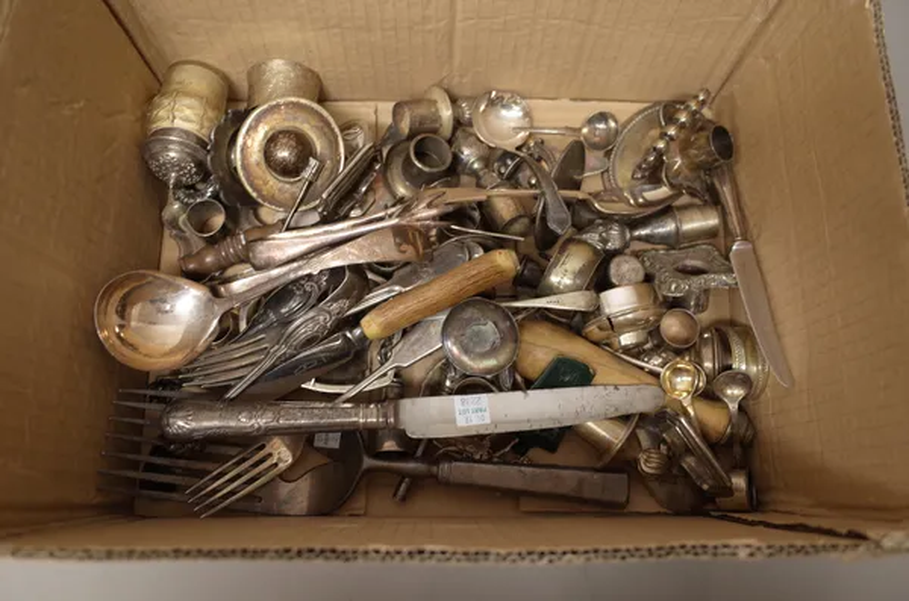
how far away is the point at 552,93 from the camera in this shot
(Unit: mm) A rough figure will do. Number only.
475
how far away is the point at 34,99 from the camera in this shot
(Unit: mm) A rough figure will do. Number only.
357
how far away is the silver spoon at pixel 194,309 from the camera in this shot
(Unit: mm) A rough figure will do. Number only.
411
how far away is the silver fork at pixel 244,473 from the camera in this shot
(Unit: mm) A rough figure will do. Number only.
392
